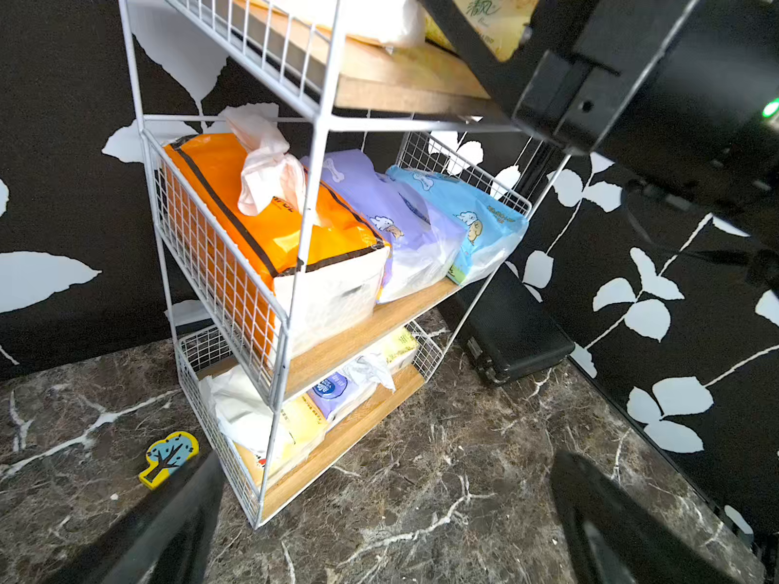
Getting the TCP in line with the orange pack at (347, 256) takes 2.7 cm to the left and 1.2 cm up.
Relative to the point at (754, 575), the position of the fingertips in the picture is higher.
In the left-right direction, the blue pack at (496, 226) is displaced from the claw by 10.4 cm to the right.
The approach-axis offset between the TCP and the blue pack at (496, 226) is 25.4 cm.
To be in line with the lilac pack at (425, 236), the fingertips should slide 2.7 cm to the right.
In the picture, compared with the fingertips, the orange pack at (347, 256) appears higher.
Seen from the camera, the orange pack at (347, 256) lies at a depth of 19.9 cm.
